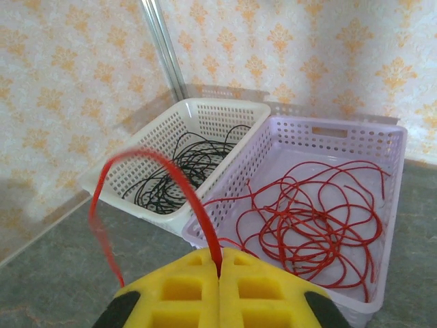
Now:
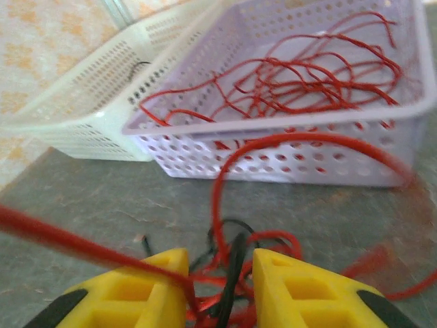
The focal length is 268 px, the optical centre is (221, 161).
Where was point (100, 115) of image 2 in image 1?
[172, 219]
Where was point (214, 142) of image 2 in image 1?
hidden
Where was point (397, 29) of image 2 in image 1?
[389, 182]
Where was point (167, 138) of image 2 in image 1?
hidden
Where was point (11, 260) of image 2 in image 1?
[73, 293]
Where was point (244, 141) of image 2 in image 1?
hidden
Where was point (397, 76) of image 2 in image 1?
[378, 233]
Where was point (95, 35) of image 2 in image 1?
[151, 93]
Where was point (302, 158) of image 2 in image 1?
hidden
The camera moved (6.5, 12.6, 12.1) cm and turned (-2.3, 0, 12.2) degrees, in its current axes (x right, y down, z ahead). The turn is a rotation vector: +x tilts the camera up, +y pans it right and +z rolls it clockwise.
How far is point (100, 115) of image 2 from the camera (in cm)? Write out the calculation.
Match in image 1: (172, 219)
Lens distortion: small
Corrected for the turn = (172, 219) rotated by (2.3, 0, -12.2) degrees = (185, 217)
Disparity in y = 217 - 115 = 102 px
Pixels from centre = 217 - 161 = 56 px
Depth = (focal length * move down - pixels from centre * move ahead) / disparity = (268 * 12.6 - 56 * 12.1) / 102 = (3376.8 - 677.6) / 102 = 2699.2 / 102 = 26.5 cm
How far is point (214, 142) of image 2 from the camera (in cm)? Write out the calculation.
Match in image 1: hidden, so can't triangulate
Estimated depth ≈ 22.5 cm
